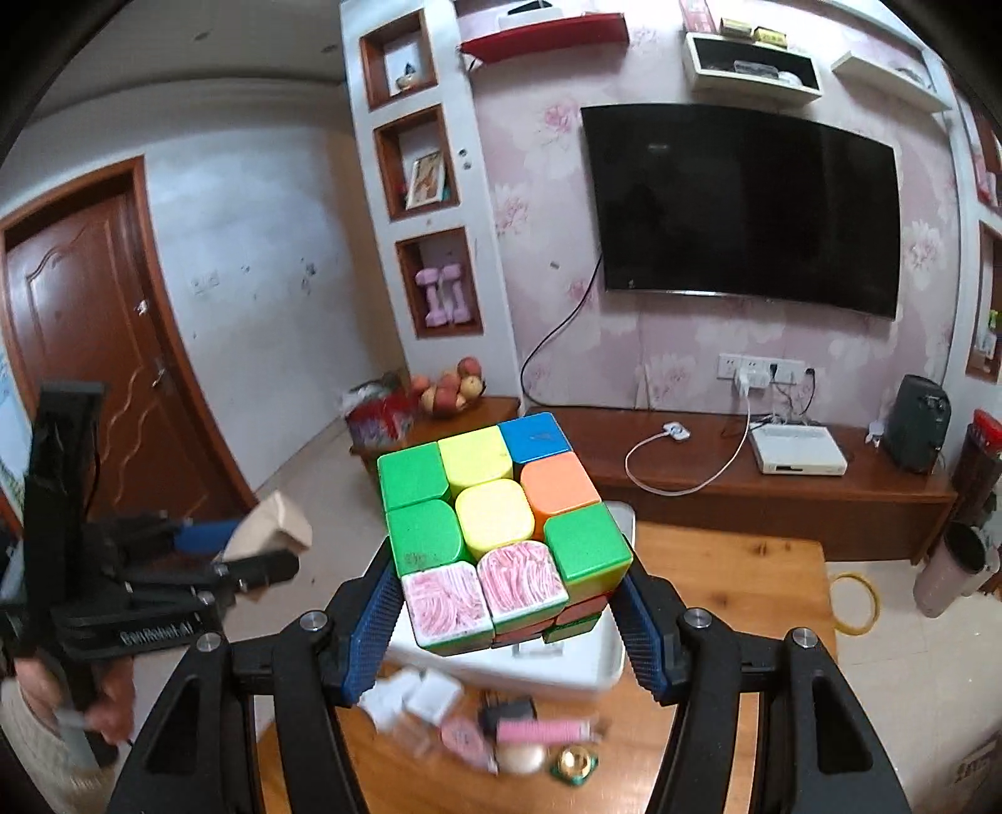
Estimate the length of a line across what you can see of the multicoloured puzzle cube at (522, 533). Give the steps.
Real span ~ 5.3 cm
Endpoints: (396, 568), (607, 510)
Span in the image = sqrt((607 - 396)**2 + (568 - 510)**2) = 219 px
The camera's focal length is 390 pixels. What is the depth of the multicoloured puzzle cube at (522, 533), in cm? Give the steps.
Distance from the camera = focal length * real span / span in the image = 390 * 5.3 / 219 = 9.4 cm
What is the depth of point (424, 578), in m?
0.08
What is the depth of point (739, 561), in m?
0.46
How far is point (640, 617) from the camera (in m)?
0.08
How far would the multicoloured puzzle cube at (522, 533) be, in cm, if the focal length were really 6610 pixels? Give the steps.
Distance from the camera = focal length * real span / span in the image = 6610 * 5.3 / 219 = 160.0 cm
